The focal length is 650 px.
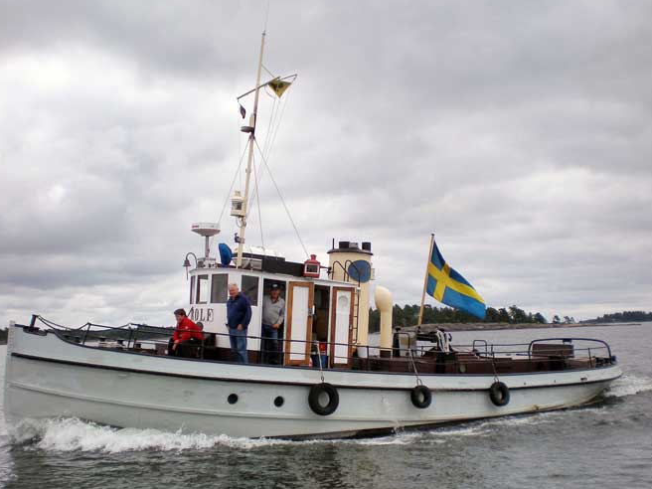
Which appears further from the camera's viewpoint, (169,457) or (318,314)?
(318,314)

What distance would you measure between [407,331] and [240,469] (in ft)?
25.3

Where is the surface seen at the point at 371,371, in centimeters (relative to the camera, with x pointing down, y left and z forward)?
(275, -98, 1413)

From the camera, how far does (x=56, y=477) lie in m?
10.7

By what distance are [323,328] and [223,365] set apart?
318 centimetres

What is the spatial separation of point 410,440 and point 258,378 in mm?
3637

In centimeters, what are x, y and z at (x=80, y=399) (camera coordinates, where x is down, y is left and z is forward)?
(287, 456, 1204)

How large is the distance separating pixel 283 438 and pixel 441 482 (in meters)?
3.42

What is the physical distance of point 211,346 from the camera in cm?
1289

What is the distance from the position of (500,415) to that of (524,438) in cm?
194

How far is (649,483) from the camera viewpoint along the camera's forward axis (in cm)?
1113

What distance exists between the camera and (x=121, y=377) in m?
12.0

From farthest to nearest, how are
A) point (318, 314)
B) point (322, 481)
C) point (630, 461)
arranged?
1. point (318, 314)
2. point (630, 461)
3. point (322, 481)

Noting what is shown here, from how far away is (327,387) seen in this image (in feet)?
43.2

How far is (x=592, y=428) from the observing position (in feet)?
51.5

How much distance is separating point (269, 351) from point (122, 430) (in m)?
3.09

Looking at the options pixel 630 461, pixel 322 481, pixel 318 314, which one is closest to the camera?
pixel 322 481

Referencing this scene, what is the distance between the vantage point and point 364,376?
543 inches

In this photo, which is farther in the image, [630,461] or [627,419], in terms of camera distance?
[627,419]

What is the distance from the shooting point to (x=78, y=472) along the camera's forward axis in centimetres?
1098

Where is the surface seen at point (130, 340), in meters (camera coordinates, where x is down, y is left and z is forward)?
(1.88, 3.82, 12.73)

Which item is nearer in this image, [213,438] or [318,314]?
[213,438]

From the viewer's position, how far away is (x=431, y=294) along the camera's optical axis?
1853cm
